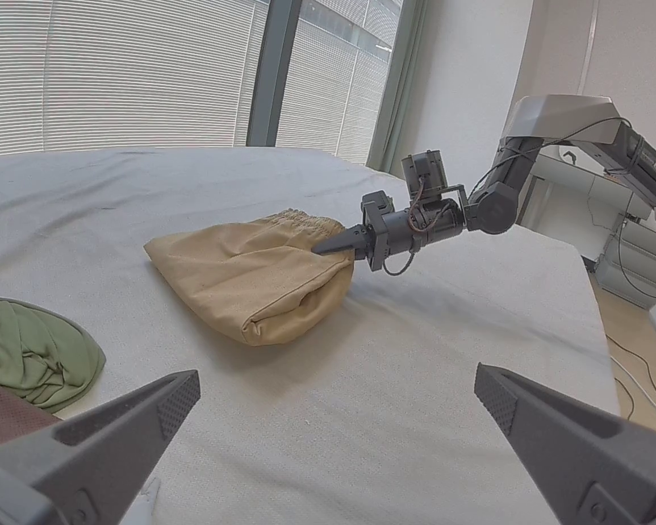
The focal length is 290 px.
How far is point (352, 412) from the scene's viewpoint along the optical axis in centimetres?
25.9

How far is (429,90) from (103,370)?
2.269 meters

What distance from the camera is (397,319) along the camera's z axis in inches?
15.47

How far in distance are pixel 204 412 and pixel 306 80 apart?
168.7 cm

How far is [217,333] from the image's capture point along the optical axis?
11.89 inches

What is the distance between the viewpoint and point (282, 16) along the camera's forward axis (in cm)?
113.3

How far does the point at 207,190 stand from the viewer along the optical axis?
67.3 centimetres

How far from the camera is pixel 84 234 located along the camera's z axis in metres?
0.378

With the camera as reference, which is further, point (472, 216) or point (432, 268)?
point (432, 268)

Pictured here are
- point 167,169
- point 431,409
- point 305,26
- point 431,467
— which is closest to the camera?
point 431,467

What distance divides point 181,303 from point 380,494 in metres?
0.280

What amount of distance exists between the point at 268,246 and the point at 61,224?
359 millimetres

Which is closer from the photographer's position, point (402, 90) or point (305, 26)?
point (305, 26)

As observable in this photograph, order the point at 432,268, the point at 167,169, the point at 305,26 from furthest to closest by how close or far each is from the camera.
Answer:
the point at 305,26
the point at 167,169
the point at 432,268

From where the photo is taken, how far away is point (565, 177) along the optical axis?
1827 mm

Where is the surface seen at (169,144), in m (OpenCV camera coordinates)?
(-0.723, -0.518, 1.166)

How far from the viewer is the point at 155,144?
1.115 m

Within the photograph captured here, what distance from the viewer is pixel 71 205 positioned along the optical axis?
443 millimetres

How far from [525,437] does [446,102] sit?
7.261 feet

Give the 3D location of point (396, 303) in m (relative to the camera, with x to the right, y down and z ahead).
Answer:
(0.100, 0.061, 0.425)

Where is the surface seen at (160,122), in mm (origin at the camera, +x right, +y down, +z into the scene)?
(-735, -591, 1082)

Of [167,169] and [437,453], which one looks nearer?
[437,453]

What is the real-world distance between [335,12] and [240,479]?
1983mm
